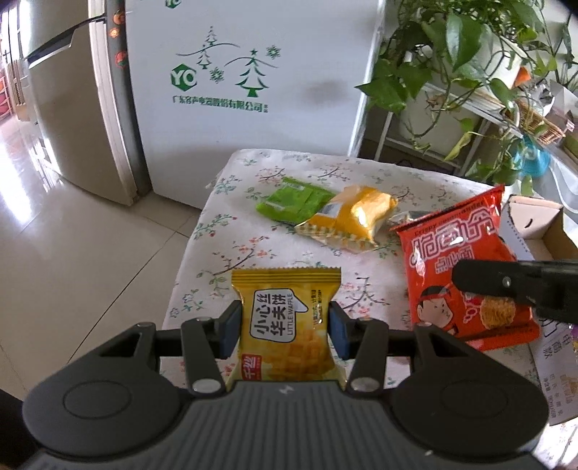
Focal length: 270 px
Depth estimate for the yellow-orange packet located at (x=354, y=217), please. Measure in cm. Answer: It's roughly 24 cm from the lens.
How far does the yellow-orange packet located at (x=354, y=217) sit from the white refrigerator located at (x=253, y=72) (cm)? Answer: The distance is about 32 cm.
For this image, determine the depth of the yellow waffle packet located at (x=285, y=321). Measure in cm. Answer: 14 cm from the camera.
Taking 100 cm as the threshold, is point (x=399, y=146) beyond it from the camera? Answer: No.
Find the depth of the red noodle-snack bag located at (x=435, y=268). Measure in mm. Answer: Estimated at 152 mm.
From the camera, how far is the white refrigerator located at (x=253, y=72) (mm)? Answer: It's 382 mm away.
